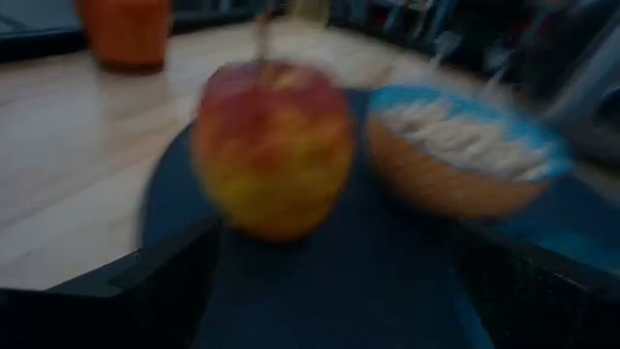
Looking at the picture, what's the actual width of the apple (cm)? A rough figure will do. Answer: approximately 7 centimetres
